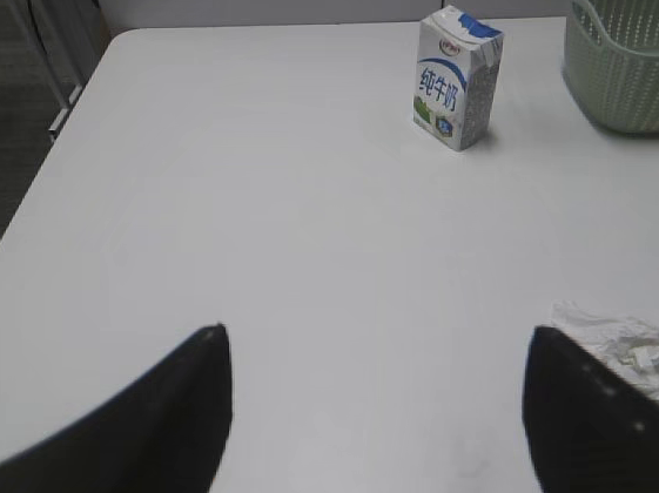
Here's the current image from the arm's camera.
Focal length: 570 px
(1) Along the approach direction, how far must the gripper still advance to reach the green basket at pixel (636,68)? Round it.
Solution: approximately 38 cm
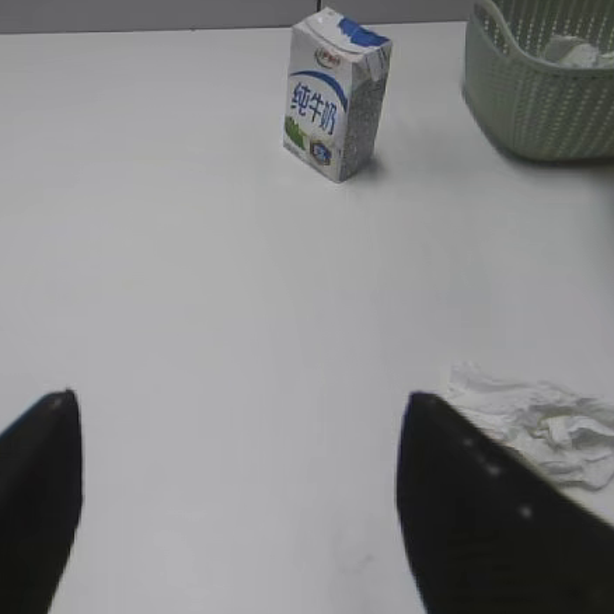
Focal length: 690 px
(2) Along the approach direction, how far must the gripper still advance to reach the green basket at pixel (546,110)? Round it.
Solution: approximately 39 cm
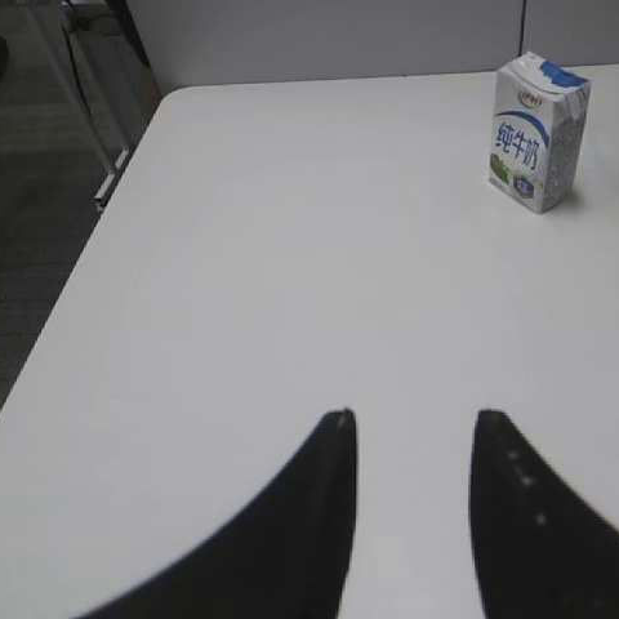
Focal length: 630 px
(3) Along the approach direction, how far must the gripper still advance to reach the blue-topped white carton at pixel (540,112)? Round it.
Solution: approximately 38 cm
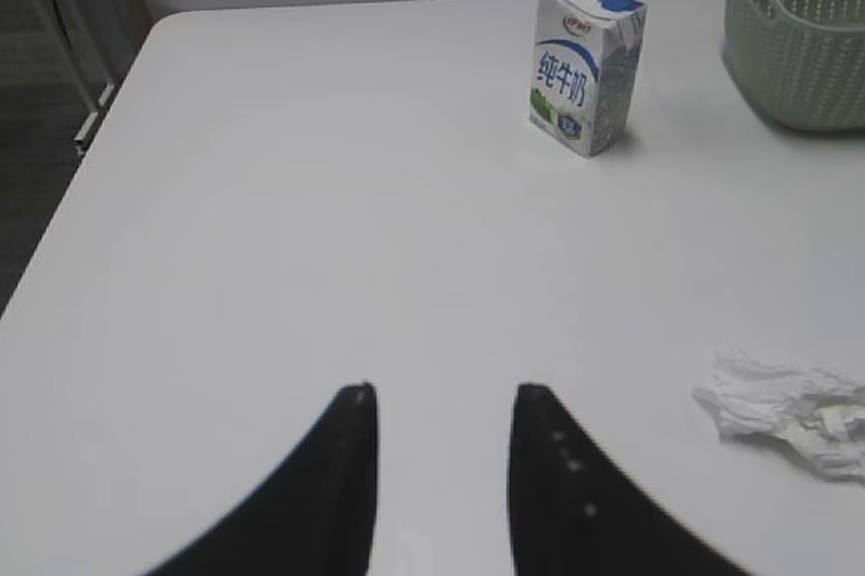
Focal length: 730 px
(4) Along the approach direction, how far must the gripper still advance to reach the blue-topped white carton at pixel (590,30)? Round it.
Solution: approximately 37 cm
